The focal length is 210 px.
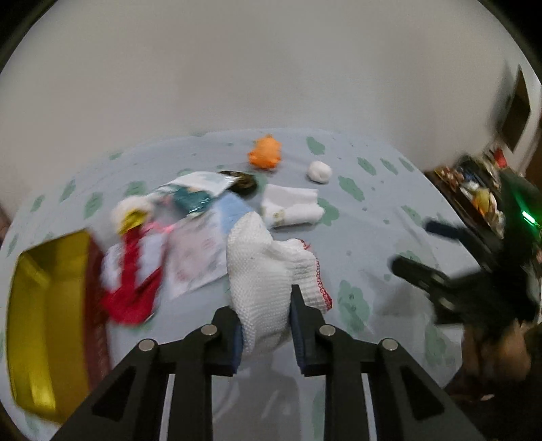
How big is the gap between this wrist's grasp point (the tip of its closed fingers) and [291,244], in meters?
0.032

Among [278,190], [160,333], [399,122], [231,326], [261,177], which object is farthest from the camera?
[399,122]

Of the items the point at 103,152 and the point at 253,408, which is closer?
the point at 253,408

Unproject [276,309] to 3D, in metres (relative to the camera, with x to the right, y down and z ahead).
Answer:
(0.004, 0.037, 0.095)

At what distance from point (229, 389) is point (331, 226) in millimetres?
247

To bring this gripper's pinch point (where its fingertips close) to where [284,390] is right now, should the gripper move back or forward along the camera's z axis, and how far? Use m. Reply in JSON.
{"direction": "forward", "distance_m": 0.025}

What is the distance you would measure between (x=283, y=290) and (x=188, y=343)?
5.3cm

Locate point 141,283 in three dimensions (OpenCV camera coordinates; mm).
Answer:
(-132, 52, 183)

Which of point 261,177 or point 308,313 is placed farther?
point 261,177

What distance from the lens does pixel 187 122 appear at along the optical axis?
394 mm

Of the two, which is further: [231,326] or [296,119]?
[296,119]

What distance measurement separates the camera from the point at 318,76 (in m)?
0.373

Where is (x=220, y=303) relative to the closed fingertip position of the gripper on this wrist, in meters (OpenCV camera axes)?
(-0.050, 0.040, 0.077)

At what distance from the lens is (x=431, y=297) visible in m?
0.117

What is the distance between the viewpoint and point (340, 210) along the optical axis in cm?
32.1

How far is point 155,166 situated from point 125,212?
169 mm

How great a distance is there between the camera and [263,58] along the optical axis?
1.044 feet

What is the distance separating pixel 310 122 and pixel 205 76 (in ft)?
0.936

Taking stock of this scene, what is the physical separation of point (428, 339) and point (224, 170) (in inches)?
16.05

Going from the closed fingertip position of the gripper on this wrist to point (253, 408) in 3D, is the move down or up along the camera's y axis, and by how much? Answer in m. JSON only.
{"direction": "down", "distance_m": 0.126}

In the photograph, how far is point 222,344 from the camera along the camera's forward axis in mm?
69

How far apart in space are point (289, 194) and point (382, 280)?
0.581ft

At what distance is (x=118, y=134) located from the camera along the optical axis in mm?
346

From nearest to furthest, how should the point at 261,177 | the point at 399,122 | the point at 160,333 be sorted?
the point at 160,333, the point at 261,177, the point at 399,122

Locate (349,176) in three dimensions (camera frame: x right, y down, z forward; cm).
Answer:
(16.6, -11.4, 38.9)

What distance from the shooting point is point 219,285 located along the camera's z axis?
0.727 feet

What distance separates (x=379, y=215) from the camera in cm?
32.5
